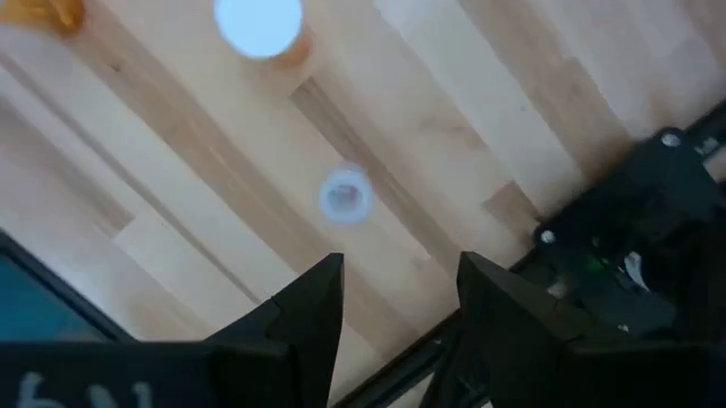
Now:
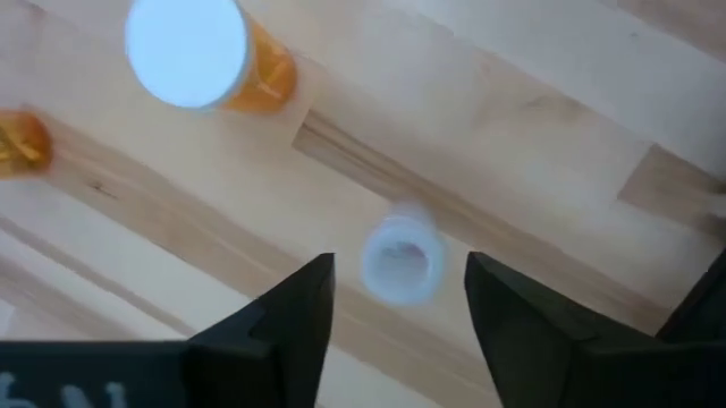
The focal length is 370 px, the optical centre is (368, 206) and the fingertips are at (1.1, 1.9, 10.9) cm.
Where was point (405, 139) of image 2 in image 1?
[368, 122]
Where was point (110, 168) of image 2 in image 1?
[133, 58]
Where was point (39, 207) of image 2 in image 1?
[55, 68]
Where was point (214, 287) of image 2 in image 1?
[193, 180]
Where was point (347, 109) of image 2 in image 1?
[336, 87]
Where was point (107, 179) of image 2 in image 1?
[126, 66]
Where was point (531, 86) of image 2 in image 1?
[457, 118]
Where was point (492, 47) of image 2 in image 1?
[442, 78]
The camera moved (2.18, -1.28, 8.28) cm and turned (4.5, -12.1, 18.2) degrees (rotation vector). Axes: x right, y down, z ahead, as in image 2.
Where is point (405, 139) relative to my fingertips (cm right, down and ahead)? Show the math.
Same point in image 1: (368, 122)
Lens distortion: small
With the camera's turn undone = (368, 122) rotated by (-4.5, 12.1, -18.2) degrees = (423, 143)
Shift in x = 423 - 405 = 18 px
Pixels from centre = 423 - 368 = 55 px
Depth = (focal length * move right - pixels from centre * move ahead) / shift = (370 * 2.18 - 55 * 8.28) / 18 = (806.6 - 455.4) / 18 = 351.2 / 18 = 19.5 cm
Right of the camera = (x - centre x) * depth / focal length = (405 - 368) * 19.5 / 370 = 1.9 cm
Down from the camera = (y - centre y) * depth / focal length = (139 - 206) * 19.5 / 370 = -3.5 cm
From the fingertips = (right, down, depth) - fingertips = (1.9, -3.5, 19.5) - (1.1, 1.9, 10.9) = (0.8, -5.4, 8.6) cm
Would the fingertips close on that exact spot? no
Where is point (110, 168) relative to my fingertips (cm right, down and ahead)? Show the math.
Same point in image 1: (133, 58)
Lens distortion: small
With the camera's turn undone = (133, 58) rotated by (-4.5, 12.1, -18.2) degrees = (209, 163)
Shift in x = 209 - 110 = 99 px
Pixels from centre = 209 - 368 = -159 px
Depth = (focal length * move right - pixels from centre * move ahead) / shift = (370 * 2.18 - (-159) * 8.28) / 99 = (806.6 - (-1316.52)) / 99 = 2123.12 / 99 = 21.4 cm
Right of the camera: about -15.1 cm
Down from the camera: about -2.3 cm
From the fingertips = (right, down, depth) - fingertips = (-15.1, -2.3, 21.4) - (1.1, 1.9, 10.9) = (-16.2, -4.2, 10.5) cm
Would the fingertips close on that exact spot? no
